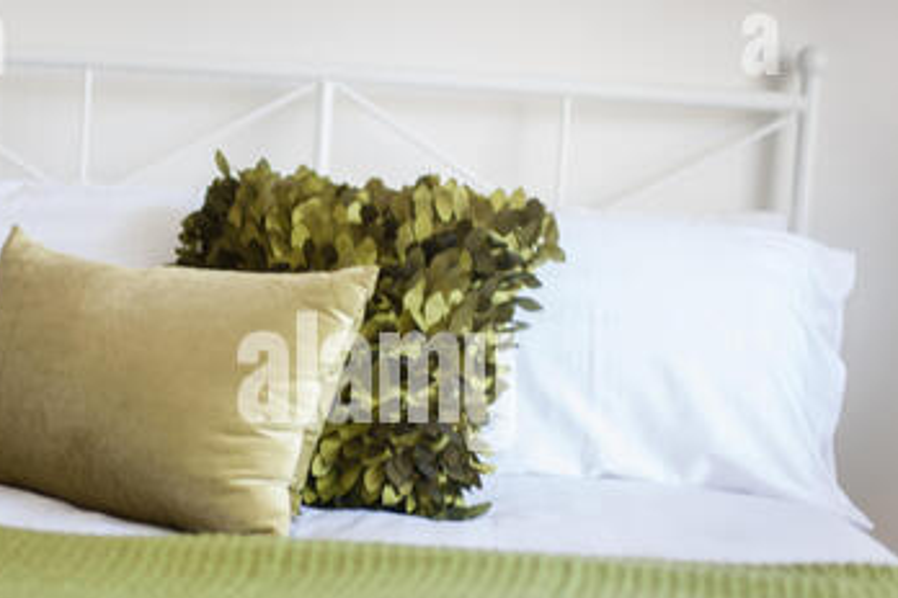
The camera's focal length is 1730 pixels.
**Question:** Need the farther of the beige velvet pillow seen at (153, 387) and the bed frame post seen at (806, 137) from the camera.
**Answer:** bed frame post

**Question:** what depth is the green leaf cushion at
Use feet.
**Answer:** 7.0

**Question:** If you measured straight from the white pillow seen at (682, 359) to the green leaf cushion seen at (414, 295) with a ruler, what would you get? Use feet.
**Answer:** 1.4

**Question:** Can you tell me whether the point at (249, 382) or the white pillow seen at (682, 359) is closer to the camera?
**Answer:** point at (249, 382)

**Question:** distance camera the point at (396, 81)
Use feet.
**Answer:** 9.3

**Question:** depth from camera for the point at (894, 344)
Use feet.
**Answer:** 9.5

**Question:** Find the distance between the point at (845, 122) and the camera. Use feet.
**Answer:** 9.5

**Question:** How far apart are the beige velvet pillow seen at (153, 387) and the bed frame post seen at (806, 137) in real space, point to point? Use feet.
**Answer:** 4.4

